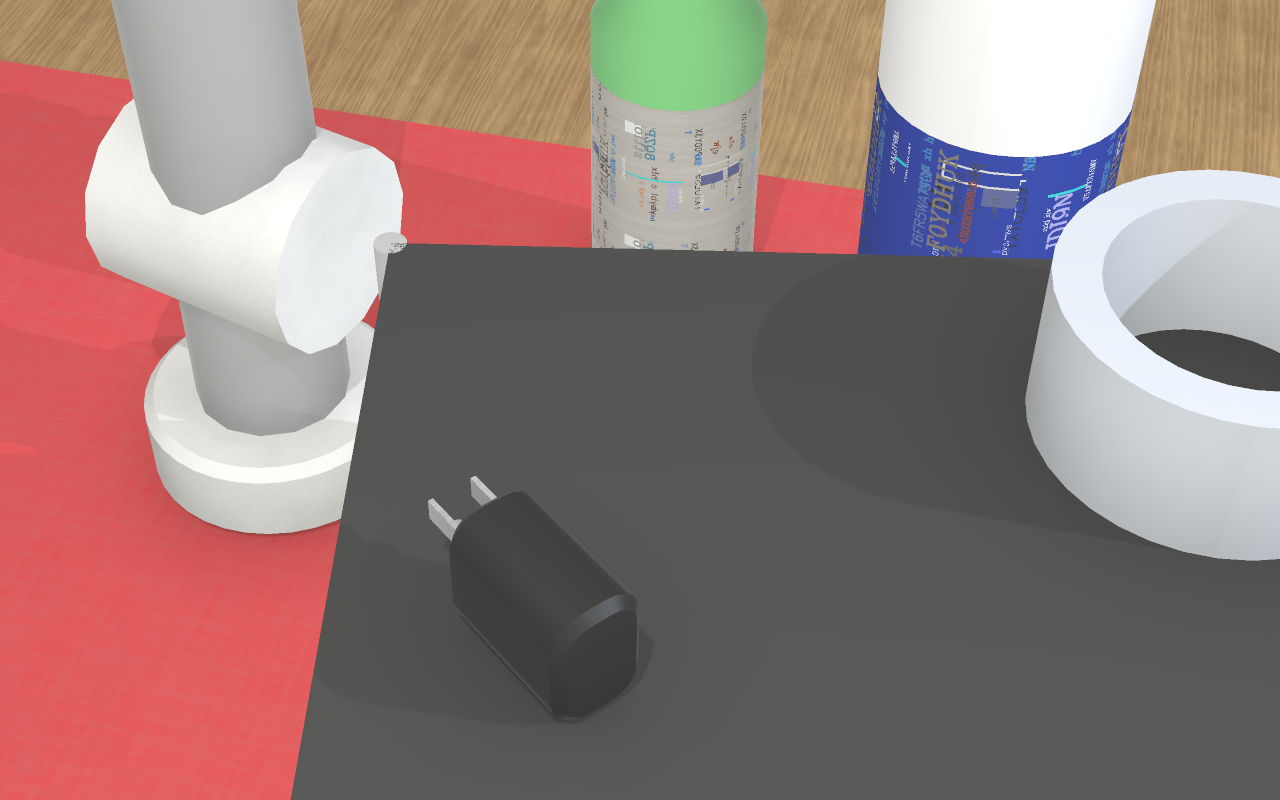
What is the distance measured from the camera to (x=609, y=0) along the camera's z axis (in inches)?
29.33

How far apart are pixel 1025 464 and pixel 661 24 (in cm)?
26.1

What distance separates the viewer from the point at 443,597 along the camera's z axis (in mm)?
508

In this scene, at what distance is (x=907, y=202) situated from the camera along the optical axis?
696 mm

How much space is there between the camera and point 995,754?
0.475 metres

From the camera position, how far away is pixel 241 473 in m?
0.724

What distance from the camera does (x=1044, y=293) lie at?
59.5 centimetres

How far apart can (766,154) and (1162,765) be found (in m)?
1.716

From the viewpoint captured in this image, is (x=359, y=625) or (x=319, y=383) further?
(x=319, y=383)

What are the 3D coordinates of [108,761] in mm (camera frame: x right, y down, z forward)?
(-178, 121, 674)

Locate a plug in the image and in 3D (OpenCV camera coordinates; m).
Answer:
(541, 601), at (-0.023, 0.046, 0.461)

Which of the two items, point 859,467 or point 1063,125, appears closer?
point 859,467

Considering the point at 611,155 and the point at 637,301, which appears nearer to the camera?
the point at 637,301

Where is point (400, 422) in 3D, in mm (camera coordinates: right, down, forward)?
(-66, 6, 553)

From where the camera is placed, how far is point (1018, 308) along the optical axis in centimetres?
59.0

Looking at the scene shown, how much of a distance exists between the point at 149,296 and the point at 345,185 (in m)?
0.203

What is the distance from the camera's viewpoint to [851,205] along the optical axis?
89.1 cm

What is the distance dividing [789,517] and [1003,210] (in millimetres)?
196
